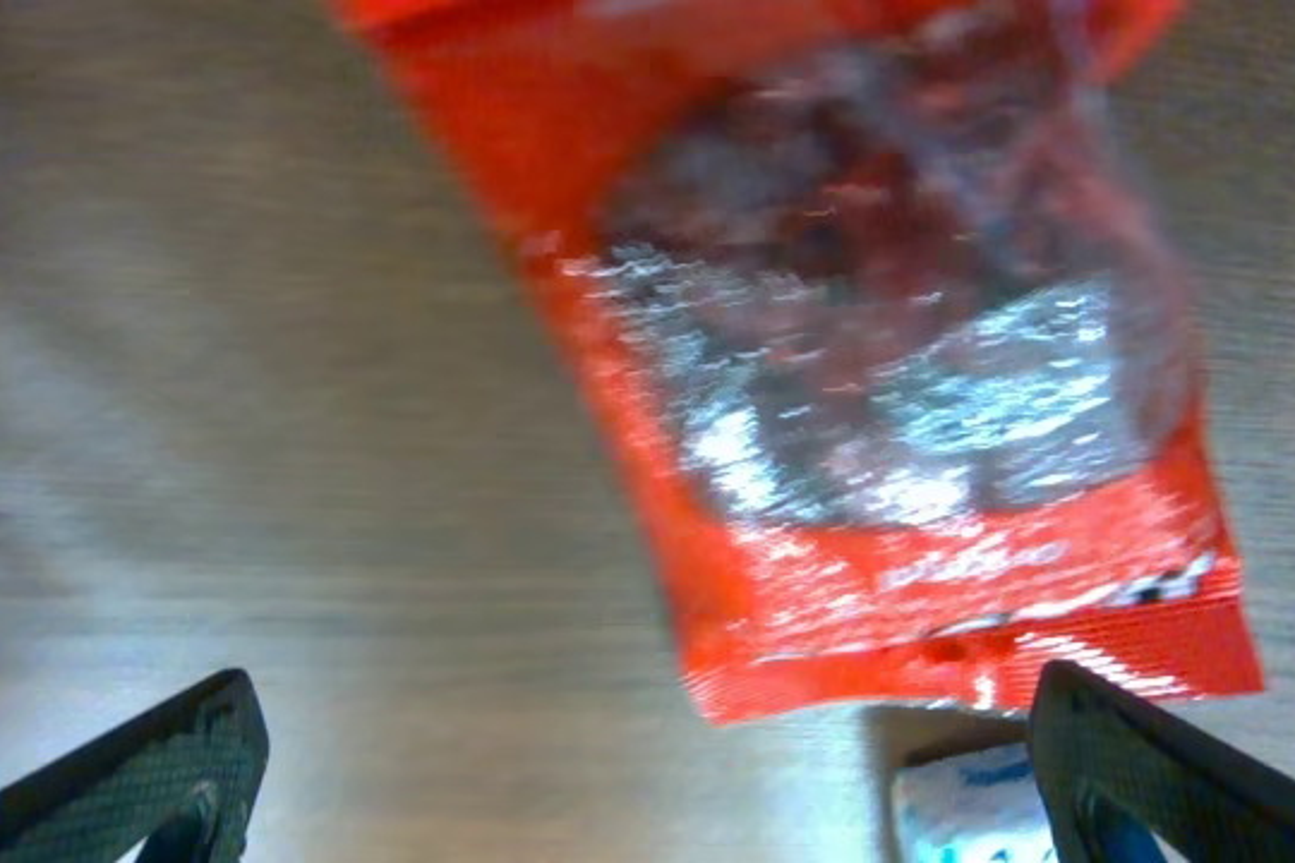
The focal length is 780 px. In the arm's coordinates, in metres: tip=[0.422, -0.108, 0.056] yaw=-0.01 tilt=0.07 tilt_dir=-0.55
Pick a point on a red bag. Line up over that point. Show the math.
Red bag: at (890, 360)
Spot straight below the gripper: (630, 508)
Offset right in the image ~ 0.037 m
Offset up in the image ~ 0.032 m
Image right, in the arm's axes = (cos(yaw), sin(yaw)) = (cos(-0.01), sin(-0.01)) = (1.000, -0.010)
Image up, in the arm's axes = (-sin(yaw), cos(yaw)) = (0.010, 1.000)
Move = offset right * image right + offset up * image up = 0.037 * (1.000, -0.010) + 0.032 * (0.010, 1.000) = (0.037, 0.032) m
Goal = tip + move = (0.422, -0.108) + (0.037, 0.032) = (0.459, -0.076) m
Length of the move = sqrt(0.037**2 + 0.032**2) = 0.049 m
Lined up before moving (within 0.02 m)? 0.049 >= 0.02, so no
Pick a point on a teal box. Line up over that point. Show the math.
Teal box: at (974, 804)
Spot straight below the gripper: (630, 508)
Offset right in the image ~ 0.084 m
Offset up in the image ~ -0.095 m
Image right, in the arm's axes = (cos(yaw), sin(yaw)) = (cos(-0.01), sin(-0.01)) = (1.000, -0.010)
Image up, in the arm's axes = (-sin(yaw), cos(yaw)) = (0.010, 1.000)
Move = offset right * image right + offset up * image up = 0.084 * (1.000, -0.010) + (-0.095) * (0.010, 1.000) = (0.083, -0.096) m
Goal = tip + move = (0.422, -0.108) + (0.083, -0.096) = (0.505, -0.204) m
Length of the move = sqrt(0.083**2 + (-0.096)**2) = 0.127 m
Lined up before moving (within 0.02 m)? 0.127 >= 0.02, so no
